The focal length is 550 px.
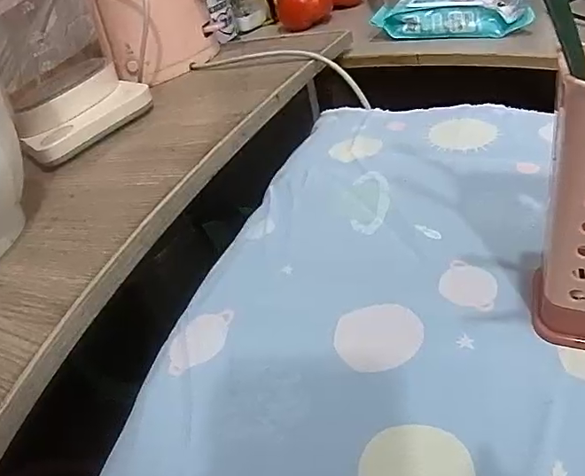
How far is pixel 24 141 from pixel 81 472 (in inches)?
14.23

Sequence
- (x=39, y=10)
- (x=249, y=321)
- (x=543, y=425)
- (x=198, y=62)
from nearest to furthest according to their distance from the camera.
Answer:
(x=543, y=425) < (x=249, y=321) < (x=39, y=10) < (x=198, y=62)

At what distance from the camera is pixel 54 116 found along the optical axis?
54.1 centimetres

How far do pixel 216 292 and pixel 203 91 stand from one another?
296 mm

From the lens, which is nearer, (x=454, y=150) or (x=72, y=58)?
(x=454, y=150)

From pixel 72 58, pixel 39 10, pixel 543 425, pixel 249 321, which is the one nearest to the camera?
pixel 543 425

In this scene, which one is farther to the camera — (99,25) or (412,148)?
(99,25)

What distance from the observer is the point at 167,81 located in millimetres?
649

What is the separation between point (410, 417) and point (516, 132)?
0.297 meters

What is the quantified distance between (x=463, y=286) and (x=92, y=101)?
0.450m

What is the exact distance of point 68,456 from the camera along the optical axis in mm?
550

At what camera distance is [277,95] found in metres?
0.516

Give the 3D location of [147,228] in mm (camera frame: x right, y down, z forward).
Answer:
(-103, -9, 377)

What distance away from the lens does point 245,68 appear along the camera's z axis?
607mm

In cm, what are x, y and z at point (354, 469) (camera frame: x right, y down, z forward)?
(2.6, 10.6, 23.4)

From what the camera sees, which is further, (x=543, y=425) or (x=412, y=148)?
(x=412, y=148)

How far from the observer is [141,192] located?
0.418 metres

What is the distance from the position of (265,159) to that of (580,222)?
38.5cm

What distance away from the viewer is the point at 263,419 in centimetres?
26.9

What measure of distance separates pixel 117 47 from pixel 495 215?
50.4 cm

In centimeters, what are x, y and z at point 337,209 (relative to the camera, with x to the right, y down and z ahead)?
(3.2, -2.1, 39.6)

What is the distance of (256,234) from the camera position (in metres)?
0.400

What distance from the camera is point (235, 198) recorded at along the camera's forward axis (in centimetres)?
51.8
